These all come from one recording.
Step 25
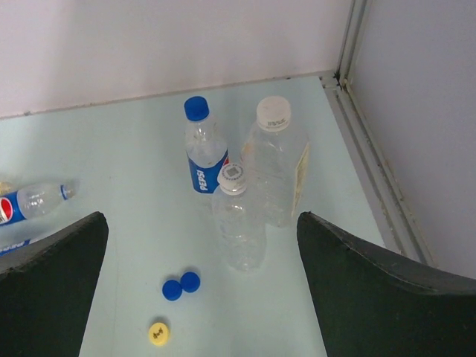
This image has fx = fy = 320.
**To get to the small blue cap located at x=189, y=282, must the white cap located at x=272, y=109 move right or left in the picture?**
Left.

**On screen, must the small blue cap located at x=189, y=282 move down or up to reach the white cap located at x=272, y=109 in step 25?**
Up.

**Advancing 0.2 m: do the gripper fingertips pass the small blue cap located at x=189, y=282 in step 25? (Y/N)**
Y.

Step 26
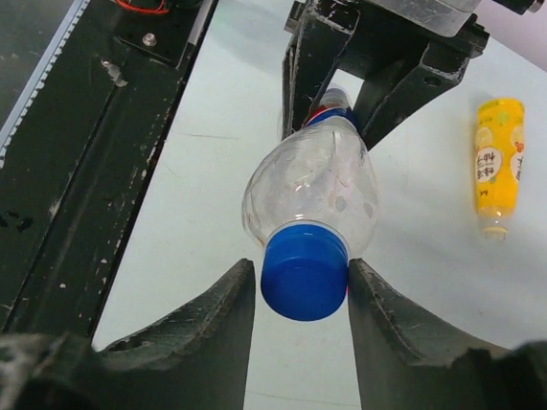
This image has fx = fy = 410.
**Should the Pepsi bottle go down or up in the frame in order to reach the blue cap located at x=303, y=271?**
Down.

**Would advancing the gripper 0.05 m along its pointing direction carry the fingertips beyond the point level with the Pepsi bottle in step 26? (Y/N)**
Y.

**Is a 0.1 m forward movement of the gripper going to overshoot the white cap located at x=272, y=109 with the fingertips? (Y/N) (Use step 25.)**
N.

